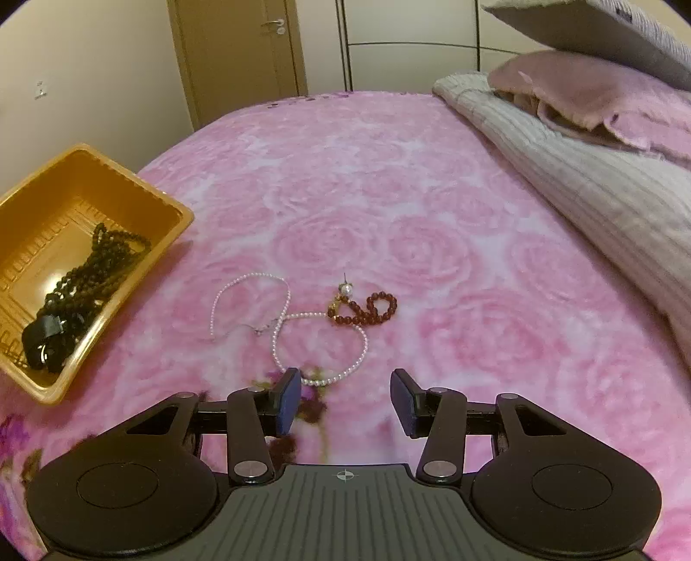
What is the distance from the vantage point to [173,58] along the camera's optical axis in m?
1.519

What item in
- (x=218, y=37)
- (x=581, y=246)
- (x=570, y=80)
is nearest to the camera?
(x=581, y=246)

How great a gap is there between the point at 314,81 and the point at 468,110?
5.073ft

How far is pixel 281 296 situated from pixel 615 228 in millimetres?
322

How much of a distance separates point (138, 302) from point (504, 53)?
2.317 metres

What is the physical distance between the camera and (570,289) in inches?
9.42

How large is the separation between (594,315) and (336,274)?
231 millimetres

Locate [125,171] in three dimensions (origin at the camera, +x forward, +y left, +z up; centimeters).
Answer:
(29.6, 26.0, 15.1)

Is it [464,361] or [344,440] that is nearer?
[344,440]

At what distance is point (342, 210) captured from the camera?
37.6cm

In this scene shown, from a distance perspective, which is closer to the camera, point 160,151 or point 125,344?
point 125,344

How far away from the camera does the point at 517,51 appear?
4.575 ft

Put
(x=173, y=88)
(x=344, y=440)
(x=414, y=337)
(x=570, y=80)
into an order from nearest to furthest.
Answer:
(x=344, y=440)
(x=414, y=337)
(x=570, y=80)
(x=173, y=88)

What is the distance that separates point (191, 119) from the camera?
6.222 feet

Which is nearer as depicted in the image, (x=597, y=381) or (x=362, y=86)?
(x=597, y=381)

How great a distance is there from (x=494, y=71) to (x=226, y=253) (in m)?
0.700

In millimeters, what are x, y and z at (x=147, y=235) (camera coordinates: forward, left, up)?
(331, 237, 75)

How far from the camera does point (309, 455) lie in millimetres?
157

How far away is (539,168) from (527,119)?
14.4 centimetres

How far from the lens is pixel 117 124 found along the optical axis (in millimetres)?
1238

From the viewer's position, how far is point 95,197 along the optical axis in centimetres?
29.8

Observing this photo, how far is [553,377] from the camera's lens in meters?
0.178

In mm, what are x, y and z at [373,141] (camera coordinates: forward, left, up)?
(580, -57, 308)
